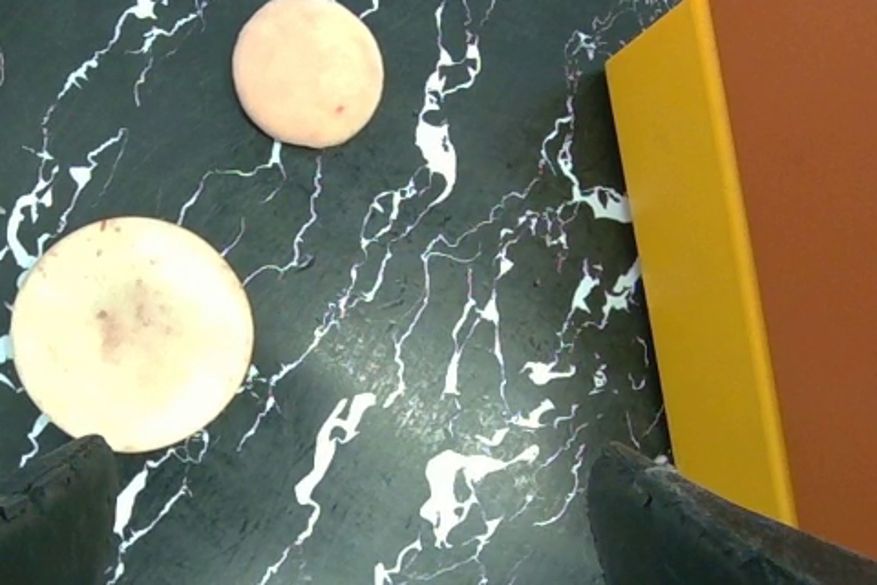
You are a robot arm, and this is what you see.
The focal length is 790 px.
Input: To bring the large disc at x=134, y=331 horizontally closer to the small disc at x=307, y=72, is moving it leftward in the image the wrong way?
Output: Yes.
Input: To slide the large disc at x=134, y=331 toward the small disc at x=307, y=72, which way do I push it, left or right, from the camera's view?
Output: Right.
